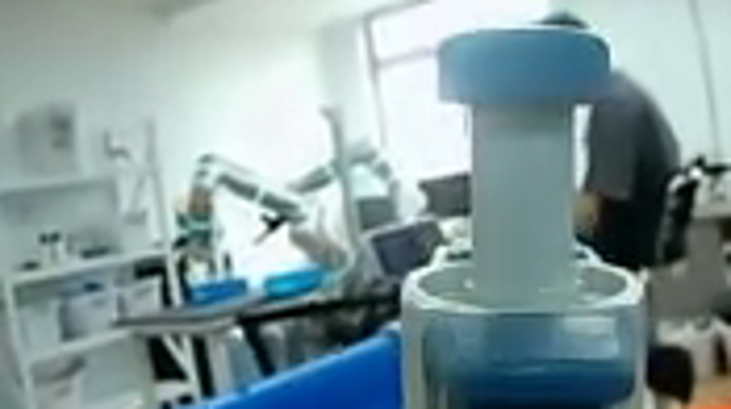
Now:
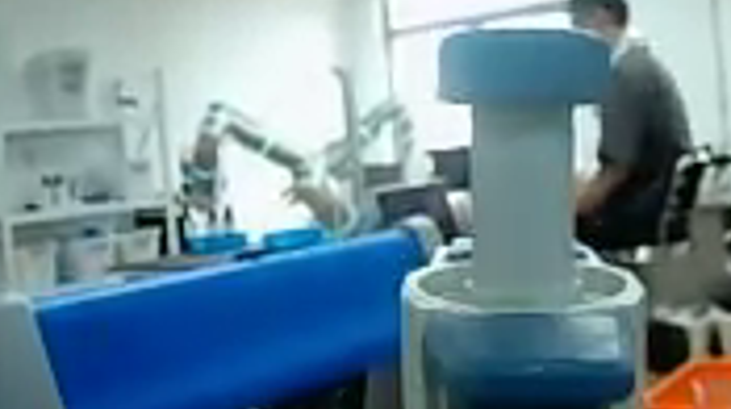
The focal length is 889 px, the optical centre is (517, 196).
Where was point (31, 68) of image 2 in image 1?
[20, 126]
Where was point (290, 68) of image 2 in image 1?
[278, 110]
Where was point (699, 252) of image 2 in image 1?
[698, 267]
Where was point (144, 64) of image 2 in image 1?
[133, 115]
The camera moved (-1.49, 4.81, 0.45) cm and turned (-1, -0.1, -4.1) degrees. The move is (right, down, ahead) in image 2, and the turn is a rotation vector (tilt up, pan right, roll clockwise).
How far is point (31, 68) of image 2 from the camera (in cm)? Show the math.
Match in image 1: (20, 126)
Lens distortion: too large to triangulate
Estimated depth ≈ 440.2 cm
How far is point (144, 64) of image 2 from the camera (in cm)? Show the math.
Match in image 1: (133, 115)
Lens distortion: too large to triangulate
Estimated depth ≈ 517.7 cm
